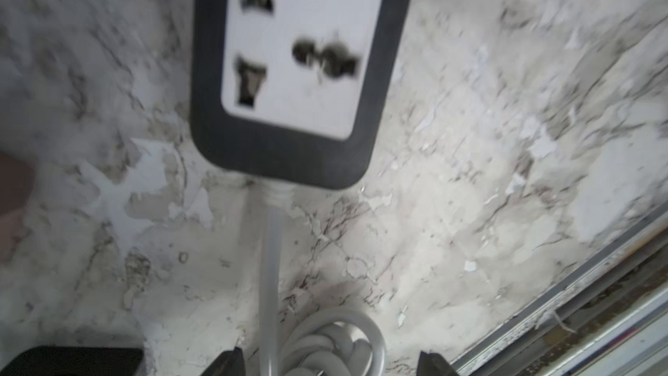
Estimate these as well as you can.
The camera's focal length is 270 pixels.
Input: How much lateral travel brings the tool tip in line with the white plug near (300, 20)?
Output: 0.7 cm to the left.
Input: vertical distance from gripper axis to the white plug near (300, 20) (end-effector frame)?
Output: 9.8 cm up.
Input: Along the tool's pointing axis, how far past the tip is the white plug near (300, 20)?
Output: 1.4 cm.
